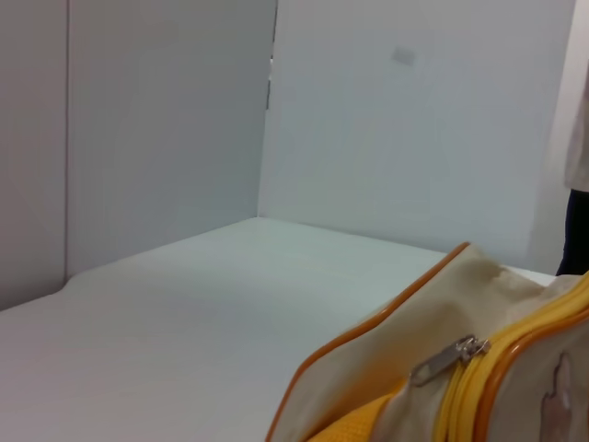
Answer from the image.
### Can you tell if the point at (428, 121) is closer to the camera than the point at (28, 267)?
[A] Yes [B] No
[B] No

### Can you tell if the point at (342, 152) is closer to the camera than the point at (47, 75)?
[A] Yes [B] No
[B] No

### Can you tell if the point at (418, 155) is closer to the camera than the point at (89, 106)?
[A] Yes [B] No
[B] No

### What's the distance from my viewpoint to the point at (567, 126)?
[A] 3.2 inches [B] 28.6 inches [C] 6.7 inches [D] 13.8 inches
[B] 28.6 inches

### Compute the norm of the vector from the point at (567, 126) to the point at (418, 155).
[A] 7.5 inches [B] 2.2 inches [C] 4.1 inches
[A] 7.5 inches

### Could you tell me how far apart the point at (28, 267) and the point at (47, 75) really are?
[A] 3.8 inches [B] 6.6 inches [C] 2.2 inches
[B] 6.6 inches

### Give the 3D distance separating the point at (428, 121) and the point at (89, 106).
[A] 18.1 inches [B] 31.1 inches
[A] 18.1 inches

